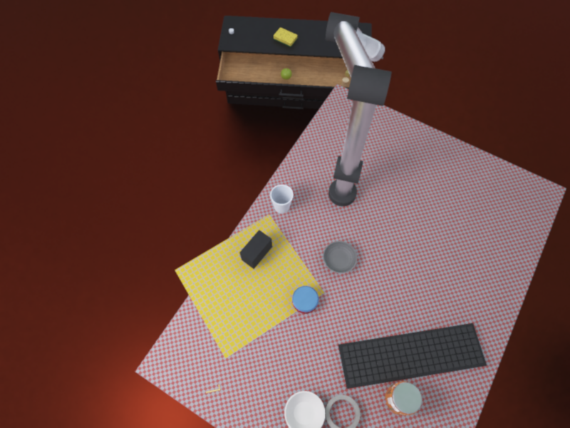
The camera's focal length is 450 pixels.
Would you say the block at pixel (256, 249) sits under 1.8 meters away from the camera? yes
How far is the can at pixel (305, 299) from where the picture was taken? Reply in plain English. The can at pixel (305, 299) is at a depth of 1.42 meters.
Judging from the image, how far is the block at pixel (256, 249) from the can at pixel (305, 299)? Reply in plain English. The actual distance between the block at pixel (256, 249) and the can at pixel (305, 299) is close to 0.23 meters.
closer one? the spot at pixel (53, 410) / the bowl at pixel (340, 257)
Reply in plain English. Between the bowl at pixel (340, 257) and the spot at pixel (53, 410), the nearer to the camera turns out to be the bowl at pixel (340, 257).
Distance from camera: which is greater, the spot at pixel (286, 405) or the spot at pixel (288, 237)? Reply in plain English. Of the spot at pixel (286, 405) and the spot at pixel (288, 237), the one sitting further away is the spot at pixel (288, 237).
